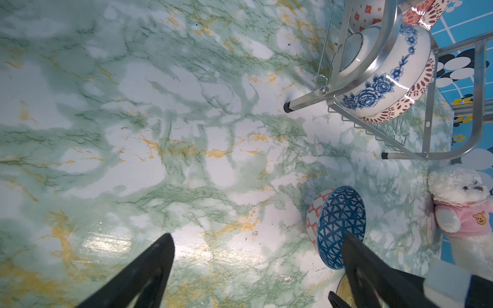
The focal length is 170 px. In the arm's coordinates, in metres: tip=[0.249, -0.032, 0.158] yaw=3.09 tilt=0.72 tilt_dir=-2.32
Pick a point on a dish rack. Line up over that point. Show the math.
Dish rack: pixel (309, 100)
Going straight down, the gripper lands at: (198, 193)
Gap right in the picture ≈ 0.134 m
Gap up in the picture ≈ 0.116 m
Picture right, in the arm's axes = (cos(yaw), sin(yaw)) = (cos(3.09), sin(3.09)) = (-0.999, 0.052)
Picture up, in the arm's axes = (-sin(yaw), cos(yaw)) = (-0.052, -0.999)
Move = gap right * picture right + gap up * picture up = 0.134 * (-0.999, 0.052) + 0.116 * (-0.052, -0.999) = (-0.140, -0.109) m
New position = tip + move = (0.249, -0.032) + (-0.140, -0.109) = (0.109, -0.141) m
Distance to move = sqrt((-0.140)^2 + (-0.109)^2) = 0.177 m
Lined up before moving (within 0.02 m)? 0.177 >= 0.02, so no
